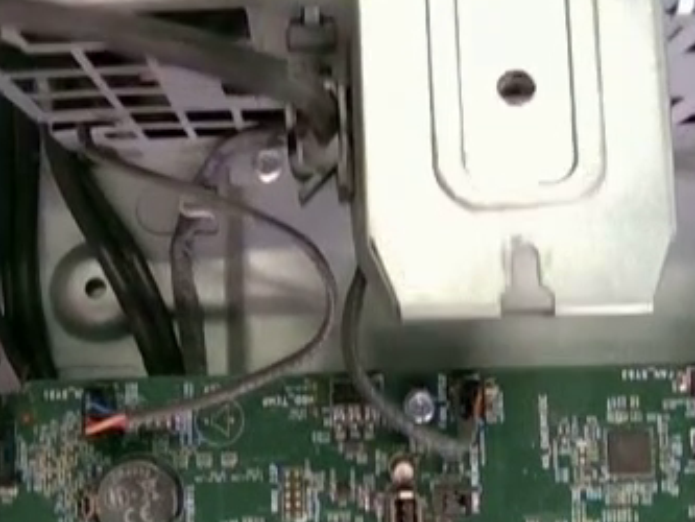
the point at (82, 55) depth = 157 millimeters
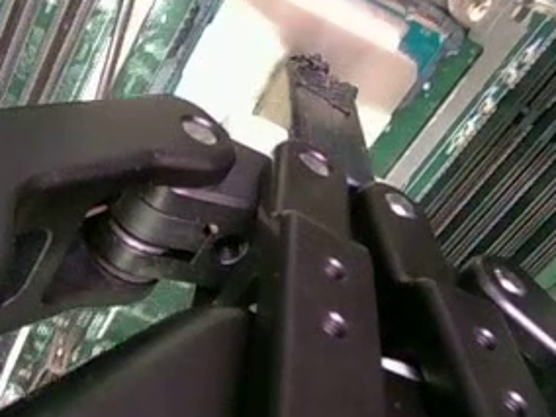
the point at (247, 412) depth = 75 millimeters
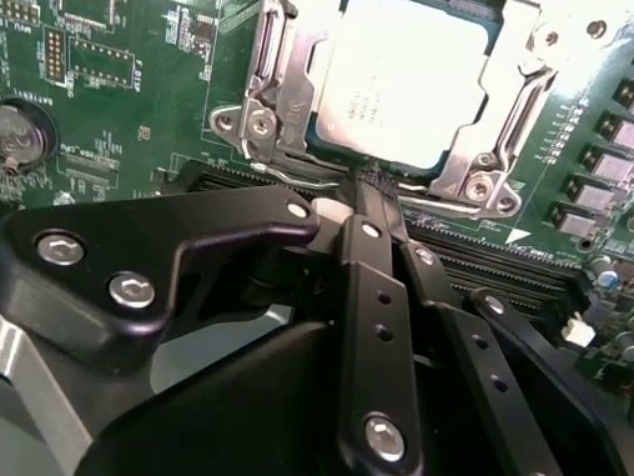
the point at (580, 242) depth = 164 millimeters
